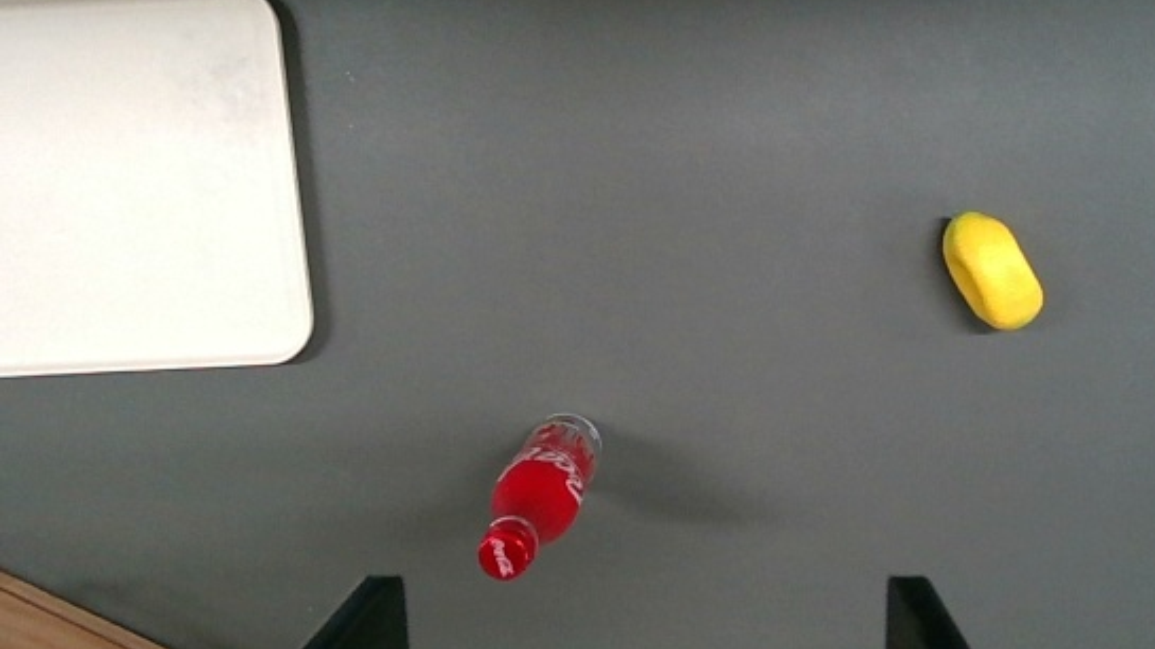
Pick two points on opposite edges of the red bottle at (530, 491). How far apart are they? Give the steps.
True size ≈ 4.9 cm
Edges: (505, 473), (571, 522)
Size in pixels = sqrt((571 - 505)^2 + (522 - 473)^2) = 82 px
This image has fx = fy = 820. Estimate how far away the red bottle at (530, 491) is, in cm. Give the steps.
Depth = focal length * true size / size in pixels = 820 * 4.9 / 82 = 49.0 cm
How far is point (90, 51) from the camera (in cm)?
57.4
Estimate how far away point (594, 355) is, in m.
0.599
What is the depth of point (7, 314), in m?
0.602
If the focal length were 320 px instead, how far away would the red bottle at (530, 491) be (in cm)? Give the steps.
Depth = focal length * true size / size in pixels = 320 * 4.9 / 82 = 19.1 cm
